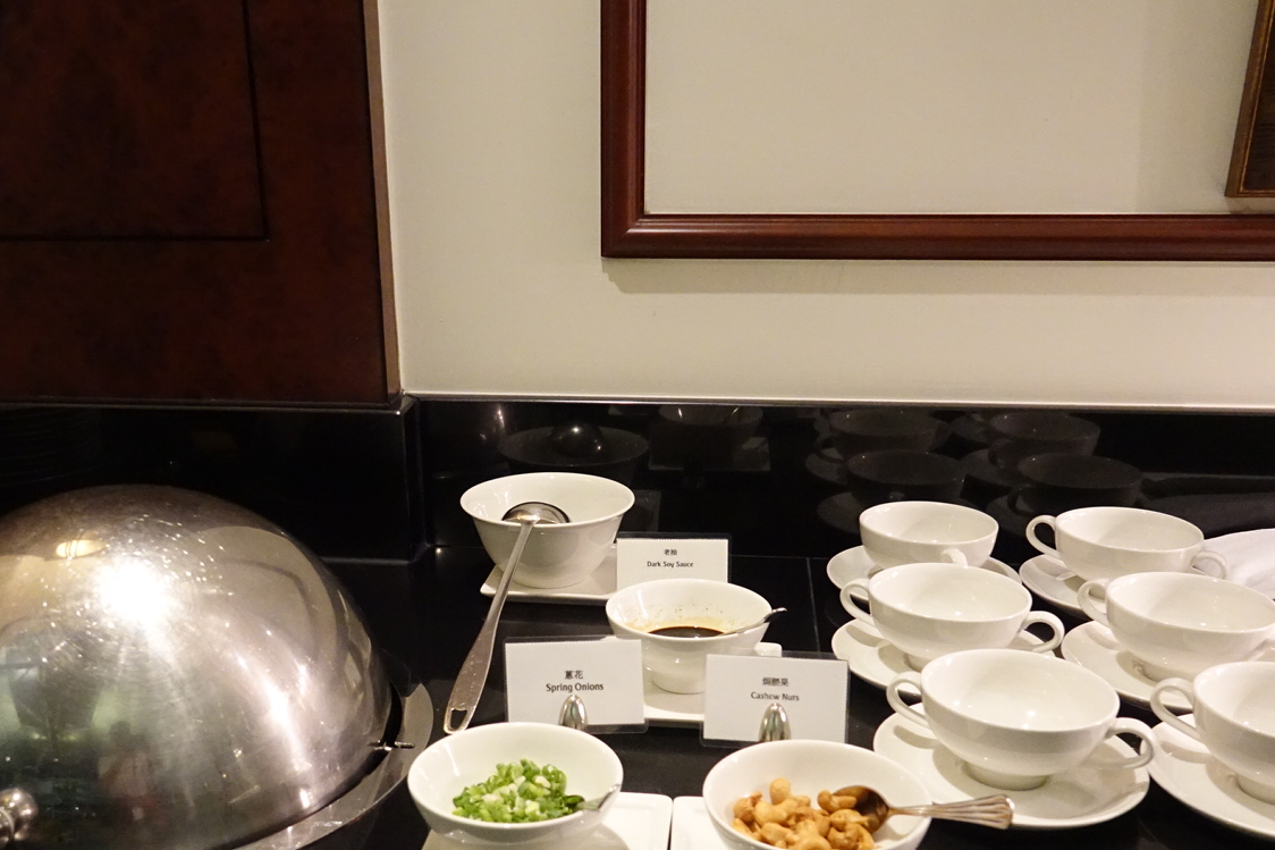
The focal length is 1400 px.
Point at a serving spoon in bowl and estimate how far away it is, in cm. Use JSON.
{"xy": [490, 629], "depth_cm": 94.7}
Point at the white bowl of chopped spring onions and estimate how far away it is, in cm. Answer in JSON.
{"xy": [515, 793], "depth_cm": 72.4}
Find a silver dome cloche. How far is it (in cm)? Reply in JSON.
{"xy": [116, 706], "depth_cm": 72.1}
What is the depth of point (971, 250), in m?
1.028
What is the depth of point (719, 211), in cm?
104.9
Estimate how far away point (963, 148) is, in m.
1.011
